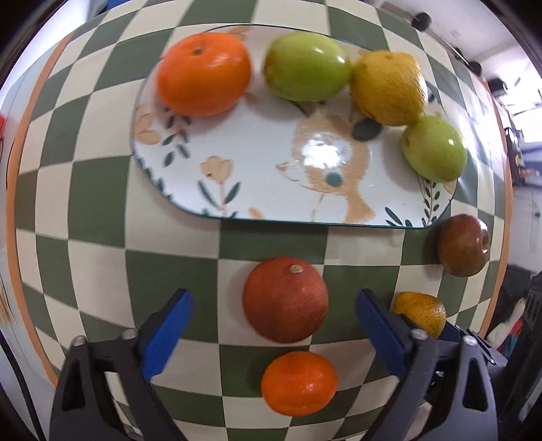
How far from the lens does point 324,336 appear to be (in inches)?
6.38

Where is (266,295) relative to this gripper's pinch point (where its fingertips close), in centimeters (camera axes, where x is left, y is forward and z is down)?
(0.3, -2.4, 0.0)

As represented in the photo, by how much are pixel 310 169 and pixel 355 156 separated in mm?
39

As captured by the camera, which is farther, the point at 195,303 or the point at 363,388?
the point at 363,388

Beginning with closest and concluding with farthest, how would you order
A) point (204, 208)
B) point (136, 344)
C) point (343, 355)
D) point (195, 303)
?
point (136, 344) → point (204, 208) → point (195, 303) → point (343, 355)

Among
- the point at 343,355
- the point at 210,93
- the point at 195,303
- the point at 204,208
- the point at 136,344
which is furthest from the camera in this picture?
the point at 343,355

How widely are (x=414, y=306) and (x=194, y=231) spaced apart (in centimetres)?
16.8

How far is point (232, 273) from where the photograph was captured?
147 mm

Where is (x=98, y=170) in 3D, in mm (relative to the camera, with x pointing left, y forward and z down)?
(148, 125, -51)

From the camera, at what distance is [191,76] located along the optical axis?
81 mm

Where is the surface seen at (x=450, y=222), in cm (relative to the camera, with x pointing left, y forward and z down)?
(-17.4, 14.9, -0.8)

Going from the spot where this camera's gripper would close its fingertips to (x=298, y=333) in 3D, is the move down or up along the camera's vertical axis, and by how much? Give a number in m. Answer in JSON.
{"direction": "down", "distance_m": 0.024}

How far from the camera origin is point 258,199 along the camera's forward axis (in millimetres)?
126

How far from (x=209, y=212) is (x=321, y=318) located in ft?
0.289

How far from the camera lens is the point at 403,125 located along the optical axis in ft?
0.380

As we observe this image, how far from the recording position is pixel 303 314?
10.4cm

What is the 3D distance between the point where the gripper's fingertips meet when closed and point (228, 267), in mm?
36

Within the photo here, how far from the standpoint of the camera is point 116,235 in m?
0.133

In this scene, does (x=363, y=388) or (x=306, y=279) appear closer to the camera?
(x=306, y=279)

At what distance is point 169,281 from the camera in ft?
0.465

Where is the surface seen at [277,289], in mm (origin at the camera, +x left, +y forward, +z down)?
(-3, 106, 31)

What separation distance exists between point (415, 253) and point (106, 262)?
28.1 cm

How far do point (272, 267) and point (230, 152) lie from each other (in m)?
0.079

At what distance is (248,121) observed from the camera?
5.14 inches

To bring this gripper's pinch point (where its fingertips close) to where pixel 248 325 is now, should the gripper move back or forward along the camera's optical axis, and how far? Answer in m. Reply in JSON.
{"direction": "forward", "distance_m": 0.022}

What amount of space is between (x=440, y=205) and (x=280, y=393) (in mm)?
199

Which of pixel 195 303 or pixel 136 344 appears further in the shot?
pixel 195 303
